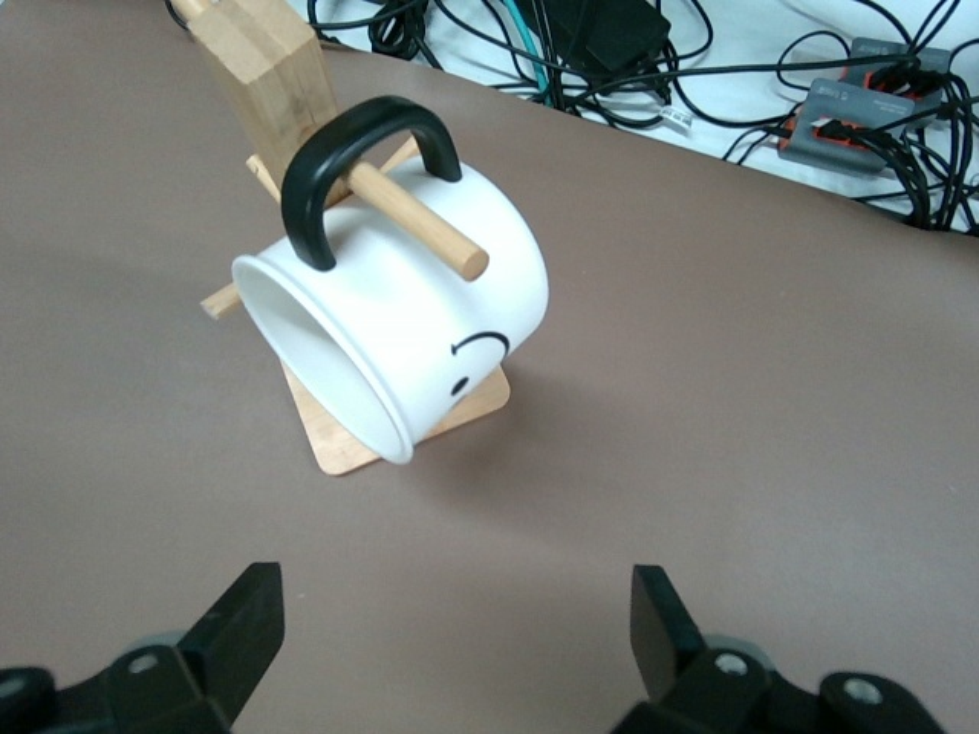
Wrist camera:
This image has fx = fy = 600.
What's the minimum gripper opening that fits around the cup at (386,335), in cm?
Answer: approx. 9.9 centimetres
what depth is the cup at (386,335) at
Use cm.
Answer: approx. 18.9 centimetres
